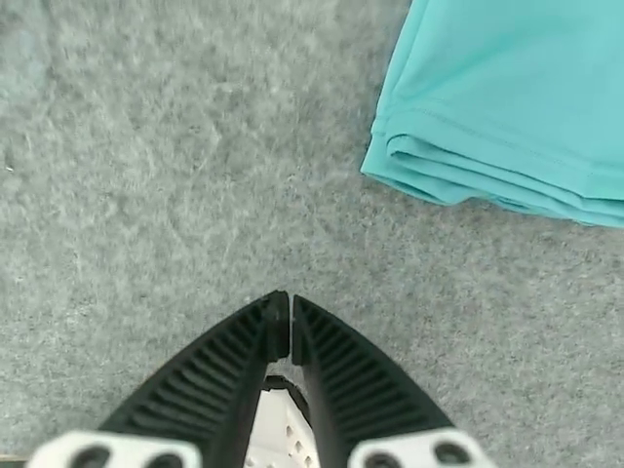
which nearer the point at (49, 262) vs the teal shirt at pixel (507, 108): The teal shirt at pixel (507, 108)
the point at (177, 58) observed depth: 20.9 cm
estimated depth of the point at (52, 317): 23.2 cm
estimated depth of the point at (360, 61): 21.5 cm
